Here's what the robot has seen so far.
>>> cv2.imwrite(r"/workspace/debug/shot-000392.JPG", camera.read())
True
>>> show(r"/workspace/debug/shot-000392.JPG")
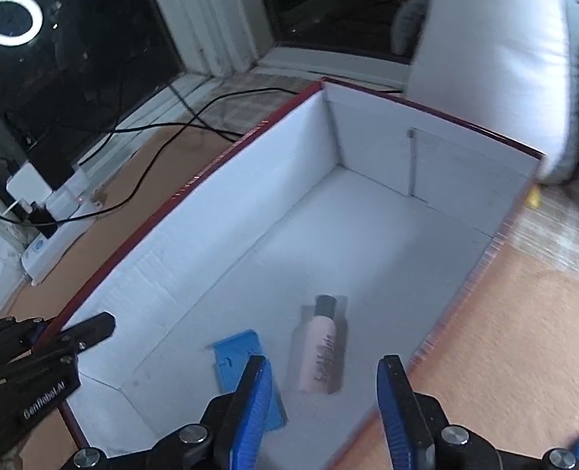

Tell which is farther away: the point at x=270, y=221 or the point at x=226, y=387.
The point at x=270, y=221.
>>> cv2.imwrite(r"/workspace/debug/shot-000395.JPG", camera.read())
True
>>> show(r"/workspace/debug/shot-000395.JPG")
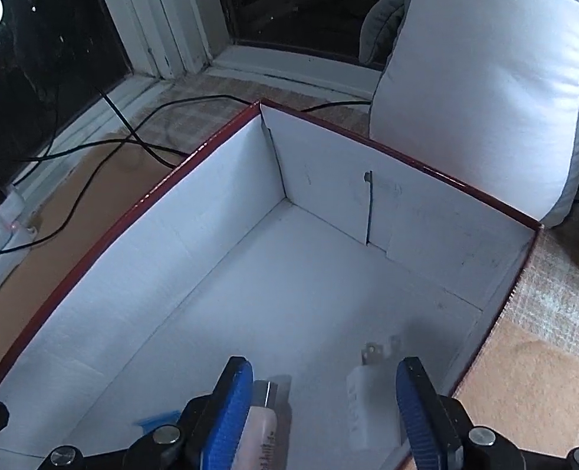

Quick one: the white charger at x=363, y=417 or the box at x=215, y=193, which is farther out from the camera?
The box.
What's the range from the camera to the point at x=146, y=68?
About 47.7 cm.
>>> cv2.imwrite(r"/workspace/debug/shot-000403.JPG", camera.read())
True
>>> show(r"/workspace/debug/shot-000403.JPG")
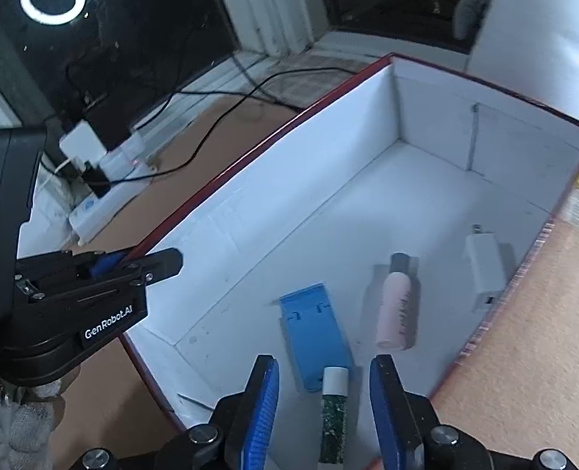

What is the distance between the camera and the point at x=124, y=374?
About 28.4 cm.
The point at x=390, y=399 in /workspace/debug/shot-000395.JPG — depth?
About 20.4 cm.
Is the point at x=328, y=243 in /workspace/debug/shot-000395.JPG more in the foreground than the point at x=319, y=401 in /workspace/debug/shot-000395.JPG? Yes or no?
No.
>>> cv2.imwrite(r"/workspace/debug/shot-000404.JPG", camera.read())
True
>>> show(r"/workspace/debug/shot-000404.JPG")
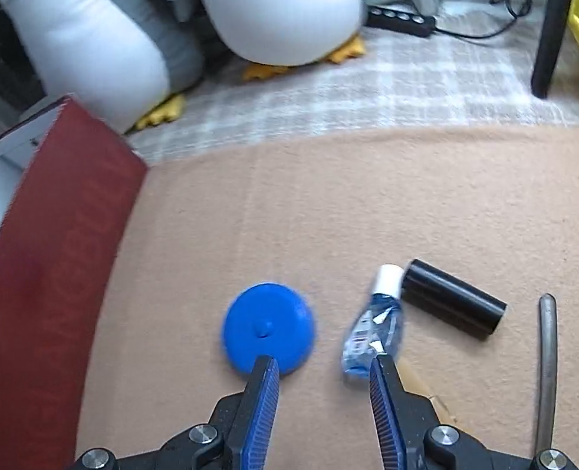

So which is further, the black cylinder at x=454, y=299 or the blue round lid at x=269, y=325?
The blue round lid.
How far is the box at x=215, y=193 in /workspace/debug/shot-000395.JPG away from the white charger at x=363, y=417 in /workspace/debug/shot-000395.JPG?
About 17.6 cm.
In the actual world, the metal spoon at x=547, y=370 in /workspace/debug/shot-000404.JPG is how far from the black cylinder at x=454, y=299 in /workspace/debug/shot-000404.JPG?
About 6.0 cm.
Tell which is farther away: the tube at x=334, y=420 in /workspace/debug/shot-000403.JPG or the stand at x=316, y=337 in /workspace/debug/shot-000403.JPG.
The stand.
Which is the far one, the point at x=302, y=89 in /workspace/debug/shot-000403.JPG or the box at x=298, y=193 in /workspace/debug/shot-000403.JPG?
The point at x=302, y=89 in /workspace/debug/shot-000403.JPG.
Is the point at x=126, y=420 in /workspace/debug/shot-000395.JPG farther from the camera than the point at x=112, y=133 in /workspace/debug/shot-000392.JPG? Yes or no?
No.
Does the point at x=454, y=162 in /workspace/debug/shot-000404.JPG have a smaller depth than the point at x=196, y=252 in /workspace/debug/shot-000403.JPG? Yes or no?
Yes.
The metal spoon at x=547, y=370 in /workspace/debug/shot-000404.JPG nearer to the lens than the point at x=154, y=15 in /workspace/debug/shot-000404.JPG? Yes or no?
Yes.
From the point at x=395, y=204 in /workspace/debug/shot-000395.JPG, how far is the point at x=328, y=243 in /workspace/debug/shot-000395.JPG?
About 7.7 cm.
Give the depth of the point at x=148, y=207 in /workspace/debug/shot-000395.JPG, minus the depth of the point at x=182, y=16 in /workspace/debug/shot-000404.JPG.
-6.4 cm.
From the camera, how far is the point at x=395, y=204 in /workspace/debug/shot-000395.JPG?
About 21.6 cm.
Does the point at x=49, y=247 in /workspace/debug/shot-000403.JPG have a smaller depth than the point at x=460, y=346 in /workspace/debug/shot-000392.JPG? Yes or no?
No.
